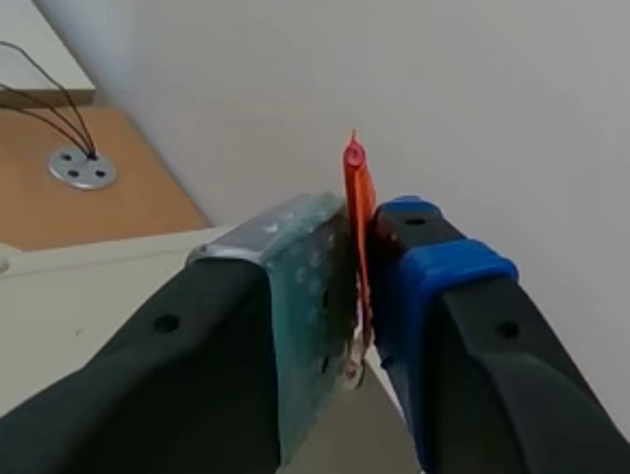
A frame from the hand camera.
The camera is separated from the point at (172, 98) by 103.3 centimetres.
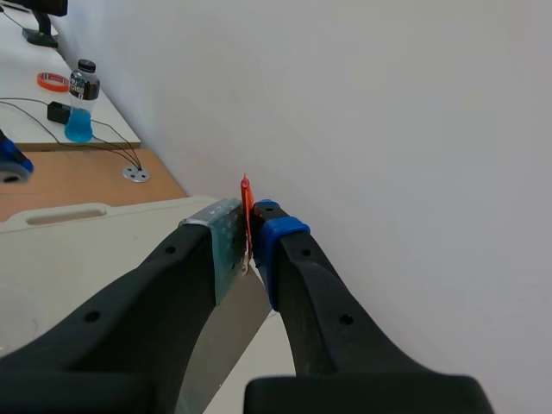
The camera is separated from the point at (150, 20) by 95.8 centimetres.
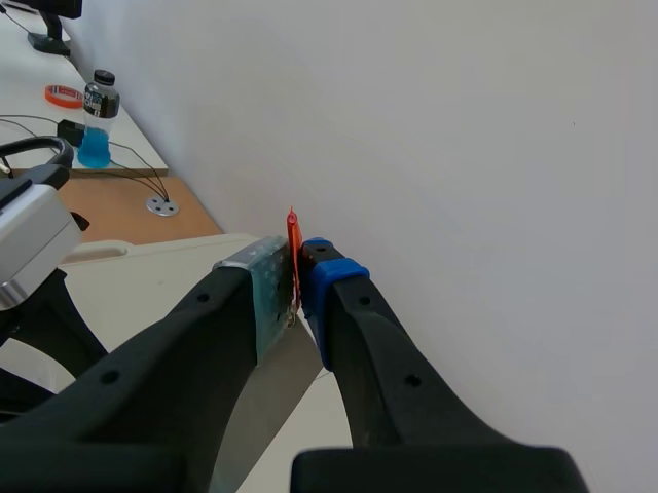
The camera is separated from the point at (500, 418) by 58.4 centimetres.
